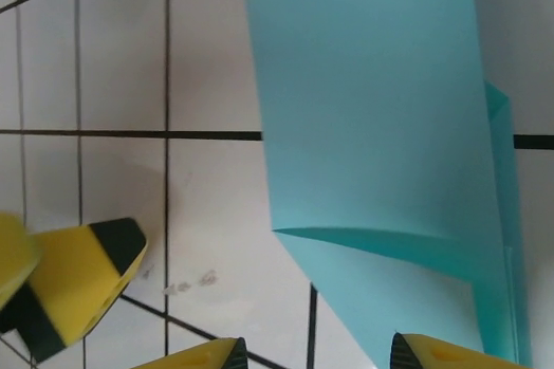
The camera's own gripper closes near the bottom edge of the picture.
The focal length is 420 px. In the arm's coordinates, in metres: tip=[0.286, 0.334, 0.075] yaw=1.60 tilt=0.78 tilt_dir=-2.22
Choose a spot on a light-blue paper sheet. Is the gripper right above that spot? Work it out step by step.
Light-blue paper sheet: at (389, 150)
Spot straight below the gripper: (418, 307)
Offset right in the picture ≈ -0.009 m
Offset up in the picture ≈ 0.051 m
Picture right, in the arm's axes = (cos(yaw), sin(yaw)) = (cos(1.60), sin(1.60)) = (-0.029, 1.000)
Picture up, in the arm's axes = (-sin(yaw), cos(yaw)) = (-1.000, -0.029)
Move = offset right × picture right + offset up × picture up = -0.009 × (-0.029, 1.000) + 0.051 × (-1.000, -0.029) = (-0.051, -0.010) m
Goal = tip + move = (0.286, 0.334) + (-0.051, -0.010) = (0.235, 0.324) m
Length of the move = √((-0.051)² + (-0.010)²) = 0.052 m
Lined up (within 0.02 m)? 0.052 ≥ 0.02, so no
